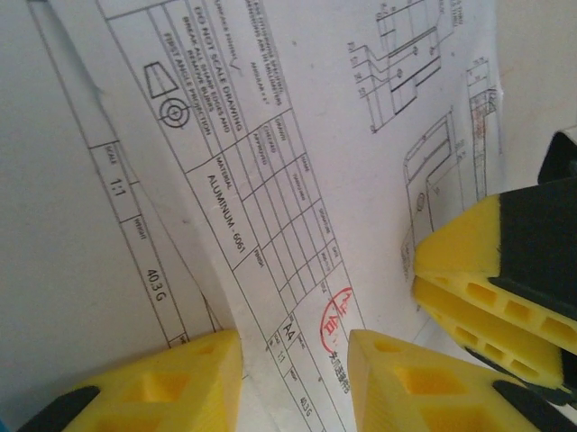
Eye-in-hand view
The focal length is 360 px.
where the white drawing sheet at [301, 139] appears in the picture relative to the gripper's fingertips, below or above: Above.
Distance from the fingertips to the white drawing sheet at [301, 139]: 2.3 inches.
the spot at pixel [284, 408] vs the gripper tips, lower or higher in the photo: Lower.
